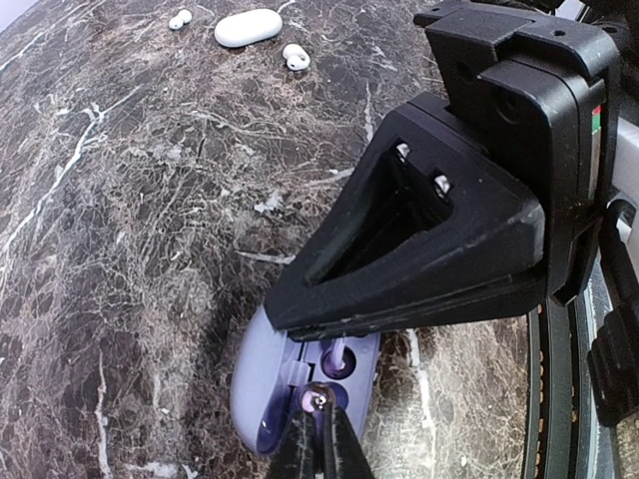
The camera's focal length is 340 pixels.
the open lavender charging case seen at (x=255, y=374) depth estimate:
0.101 meters
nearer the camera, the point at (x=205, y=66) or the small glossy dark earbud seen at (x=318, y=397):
the small glossy dark earbud seen at (x=318, y=397)
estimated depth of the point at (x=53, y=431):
0.129 meters
